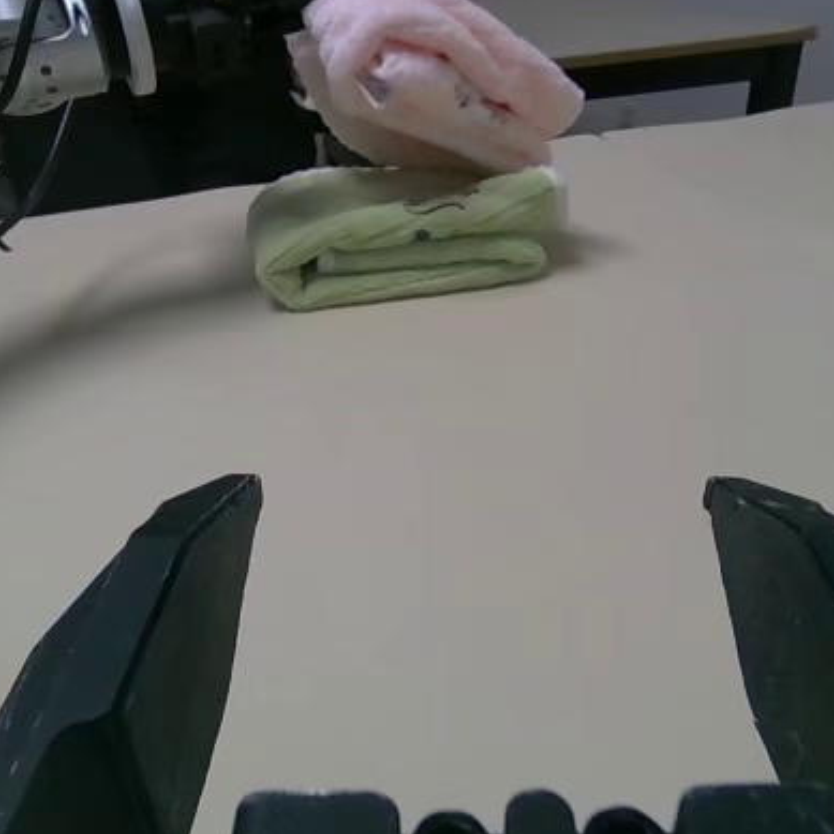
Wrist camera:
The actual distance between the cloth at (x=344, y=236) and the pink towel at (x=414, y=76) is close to 3.7 inches.
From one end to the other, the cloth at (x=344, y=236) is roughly 7.2 inches.
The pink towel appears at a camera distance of 17.2 inches.
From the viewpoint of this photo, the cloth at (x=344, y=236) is 18.7 inches away.
